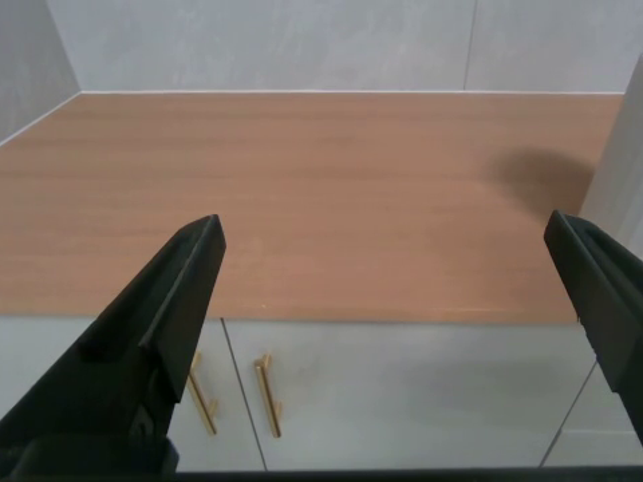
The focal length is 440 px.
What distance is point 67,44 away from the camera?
2.905 ft

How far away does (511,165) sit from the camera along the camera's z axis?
0.63 meters

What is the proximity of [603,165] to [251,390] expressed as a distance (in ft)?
1.52

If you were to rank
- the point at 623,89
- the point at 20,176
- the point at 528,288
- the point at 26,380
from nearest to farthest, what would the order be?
the point at 528,288, the point at 26,380, the point at 20,176, the point at 623,89

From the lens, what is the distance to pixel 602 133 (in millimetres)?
698

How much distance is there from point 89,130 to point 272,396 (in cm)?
57.9

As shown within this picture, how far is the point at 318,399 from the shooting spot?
0.53 meters

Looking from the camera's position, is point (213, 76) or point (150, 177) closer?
point (150, 177)

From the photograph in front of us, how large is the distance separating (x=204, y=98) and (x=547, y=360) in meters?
0.77

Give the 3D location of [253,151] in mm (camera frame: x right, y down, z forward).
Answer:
(-104, -140, 694)

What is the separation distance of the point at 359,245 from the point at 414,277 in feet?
0.26

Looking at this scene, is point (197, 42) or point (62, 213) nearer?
point (62, 213)

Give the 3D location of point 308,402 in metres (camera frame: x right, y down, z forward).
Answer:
(-0.015, 0.199, 0.533)

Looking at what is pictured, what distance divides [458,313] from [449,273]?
0.178ft

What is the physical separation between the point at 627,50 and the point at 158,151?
89.3 cm

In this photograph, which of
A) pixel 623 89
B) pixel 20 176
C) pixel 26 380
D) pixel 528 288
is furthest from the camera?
pixel 623 89

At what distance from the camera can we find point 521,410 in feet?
1.74

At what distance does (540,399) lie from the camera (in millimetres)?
512

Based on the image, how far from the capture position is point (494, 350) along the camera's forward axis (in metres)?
0.45

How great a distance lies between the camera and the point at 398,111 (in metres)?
0.81

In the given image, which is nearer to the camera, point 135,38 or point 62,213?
point 62,213

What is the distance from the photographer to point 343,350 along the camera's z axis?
0.46 metres

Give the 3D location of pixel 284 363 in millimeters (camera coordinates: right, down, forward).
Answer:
(-39, 134, 478)
